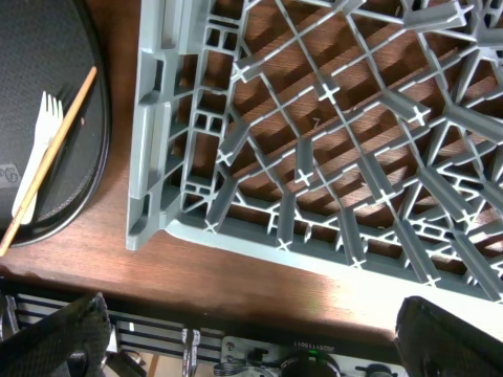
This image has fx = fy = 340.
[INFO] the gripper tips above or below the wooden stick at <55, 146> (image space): below
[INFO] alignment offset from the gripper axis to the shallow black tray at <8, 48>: left: 9 inches, up: 2 inches
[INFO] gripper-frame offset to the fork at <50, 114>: left: 8 inches, up: 0 inches, forward: 10 inches
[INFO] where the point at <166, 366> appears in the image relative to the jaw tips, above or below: below
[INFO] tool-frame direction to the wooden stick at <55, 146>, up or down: down
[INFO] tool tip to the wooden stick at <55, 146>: 12 inches
